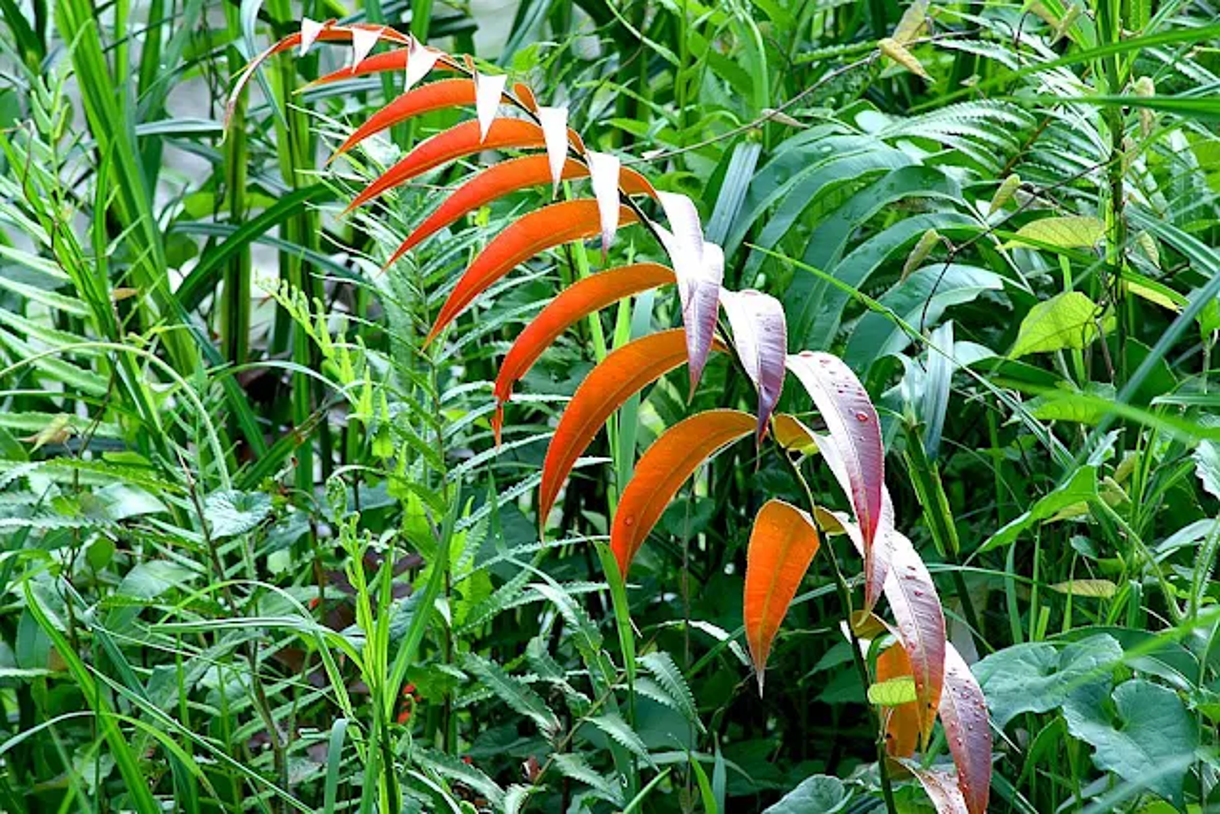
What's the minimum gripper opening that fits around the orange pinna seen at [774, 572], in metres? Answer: Approximately 0.030 m.
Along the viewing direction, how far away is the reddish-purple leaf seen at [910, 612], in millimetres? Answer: It's roughly 1135 mm from the lens.
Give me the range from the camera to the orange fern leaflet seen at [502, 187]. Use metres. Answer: 1.207 m.
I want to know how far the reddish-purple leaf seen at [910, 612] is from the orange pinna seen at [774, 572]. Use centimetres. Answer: Around 9.1 cm.
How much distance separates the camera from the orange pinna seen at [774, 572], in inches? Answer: Approximately 47.2 in.
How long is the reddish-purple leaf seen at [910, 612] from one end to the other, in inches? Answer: Maybe 6.0 in.
